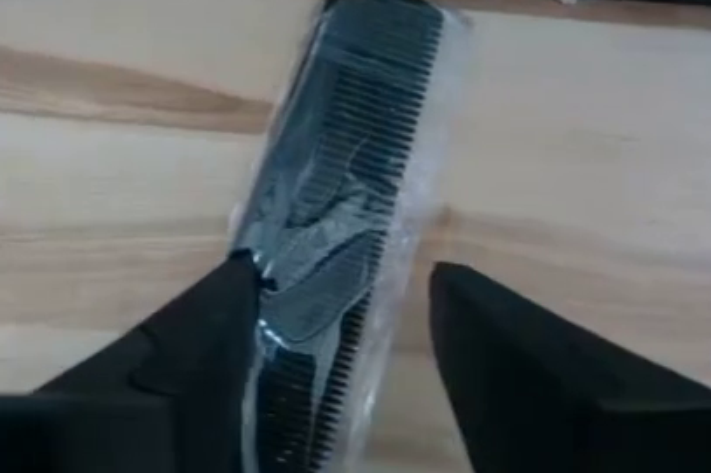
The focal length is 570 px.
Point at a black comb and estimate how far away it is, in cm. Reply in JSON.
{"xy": [315, 224], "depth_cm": 11.8}
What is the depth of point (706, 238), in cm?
12.3
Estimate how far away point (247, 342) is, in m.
0.097
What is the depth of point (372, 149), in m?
0.126
